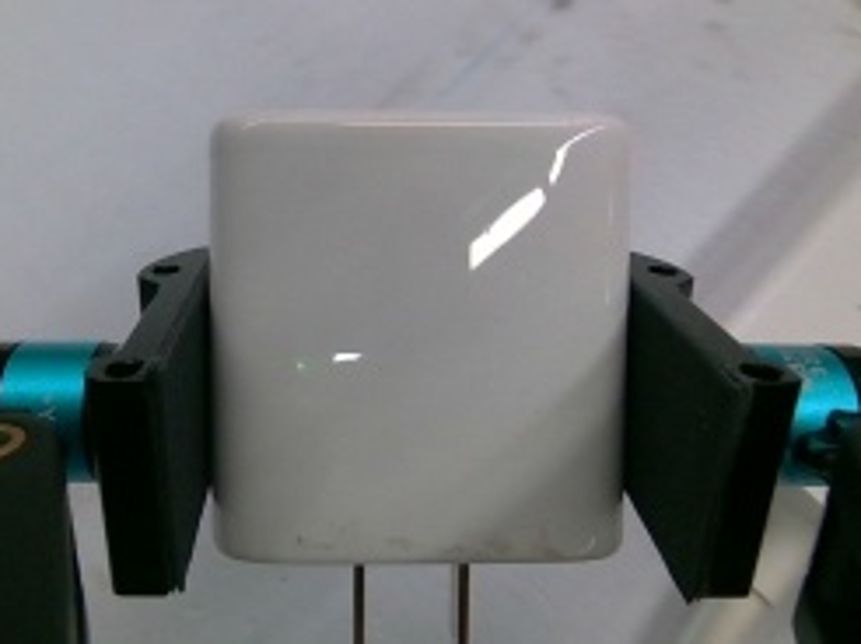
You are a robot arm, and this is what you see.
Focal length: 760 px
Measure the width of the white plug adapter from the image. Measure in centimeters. 4.8 centimeters.
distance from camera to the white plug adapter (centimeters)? 8.8 centimeters.
